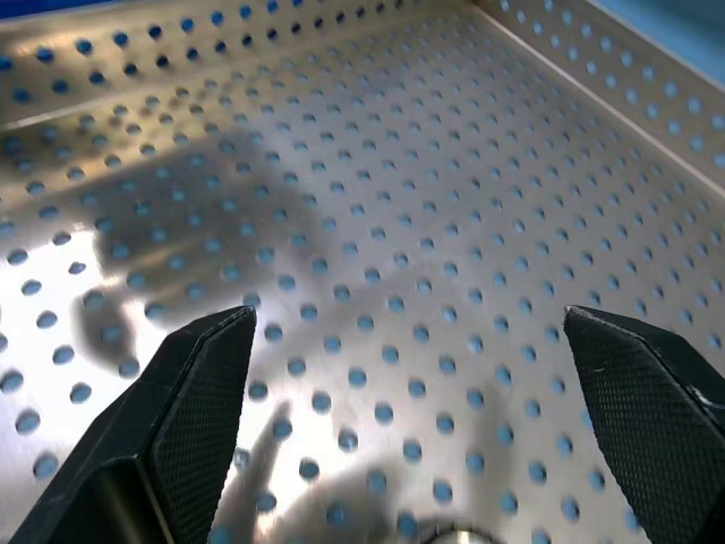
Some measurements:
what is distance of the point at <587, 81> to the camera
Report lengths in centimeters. 27.3 centimeters
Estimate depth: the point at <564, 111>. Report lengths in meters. 0.260 meters
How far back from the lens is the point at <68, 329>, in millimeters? 147 millimeters
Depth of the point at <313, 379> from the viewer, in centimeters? 15.2 centimeters
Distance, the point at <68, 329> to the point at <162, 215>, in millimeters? 54 millimeters
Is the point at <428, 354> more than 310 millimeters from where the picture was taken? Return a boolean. False
